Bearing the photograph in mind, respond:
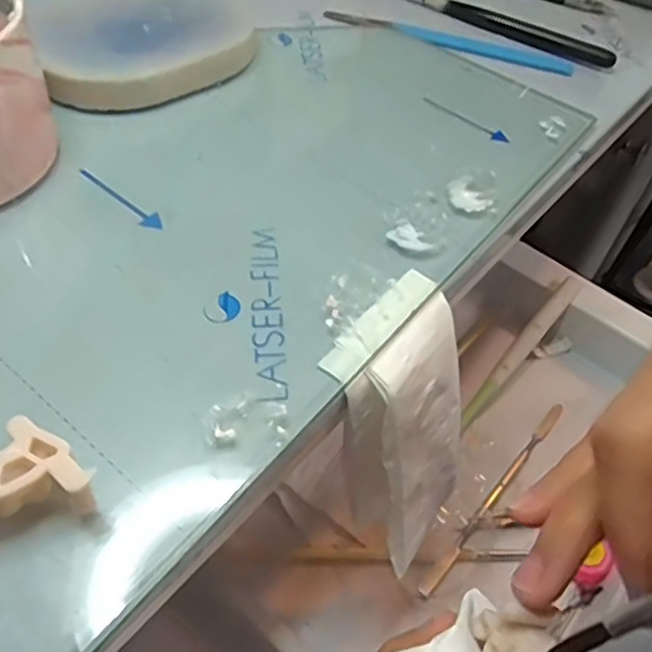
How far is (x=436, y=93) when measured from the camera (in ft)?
1.06

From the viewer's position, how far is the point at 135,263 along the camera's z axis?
0.24 m

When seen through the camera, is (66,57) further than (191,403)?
Yes

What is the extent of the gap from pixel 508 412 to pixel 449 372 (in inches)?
7.20

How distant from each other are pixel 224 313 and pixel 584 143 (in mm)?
198

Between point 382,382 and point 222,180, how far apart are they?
11.4cm

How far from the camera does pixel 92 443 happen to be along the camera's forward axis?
19.2cm

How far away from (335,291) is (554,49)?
0.740 feet

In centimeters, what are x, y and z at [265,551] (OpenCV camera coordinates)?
(-3.2, 12.0, 34.6)

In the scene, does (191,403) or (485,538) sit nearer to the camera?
(191,403)

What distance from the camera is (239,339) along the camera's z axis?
219mm

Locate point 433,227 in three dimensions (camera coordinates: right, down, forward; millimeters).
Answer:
(42, -39, 259)

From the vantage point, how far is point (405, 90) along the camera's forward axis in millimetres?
321

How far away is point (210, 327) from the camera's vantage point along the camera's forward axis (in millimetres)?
222

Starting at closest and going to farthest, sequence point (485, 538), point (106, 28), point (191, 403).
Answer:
1. point (191, 403)
2. point (106, 28)
3. point (485, 538)

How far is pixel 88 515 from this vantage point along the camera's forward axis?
17.7 centimetres

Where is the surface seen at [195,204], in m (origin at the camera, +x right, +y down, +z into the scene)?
(-0.052, -0.048, 0.260)

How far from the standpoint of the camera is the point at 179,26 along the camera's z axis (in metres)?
0.32

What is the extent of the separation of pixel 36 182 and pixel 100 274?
2.14 inches

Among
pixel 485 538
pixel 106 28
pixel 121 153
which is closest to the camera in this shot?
pixel 121 153

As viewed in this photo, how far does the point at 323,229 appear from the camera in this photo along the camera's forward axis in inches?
10.07

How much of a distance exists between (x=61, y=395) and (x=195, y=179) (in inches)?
4.33

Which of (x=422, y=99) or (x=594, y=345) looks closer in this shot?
(x=422, y=99)
